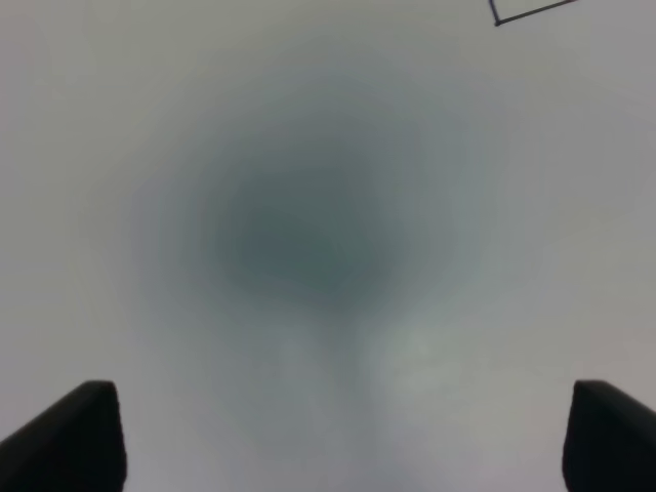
What's the distance to pixel column 379, row 21 from the camera position, in centimetres? 38.1 cm.
Where along the depth axis is pixel column 29, row 263, counting from the camera, in centimetres? 37.9 cm.
How far off is pixel column 436, row 58 from whoever took this picture, in centimetres? 38.3 cm.
From where this photo was taken, how far away is pixel column 141, row 203, in centimetres? 38.0 cm.
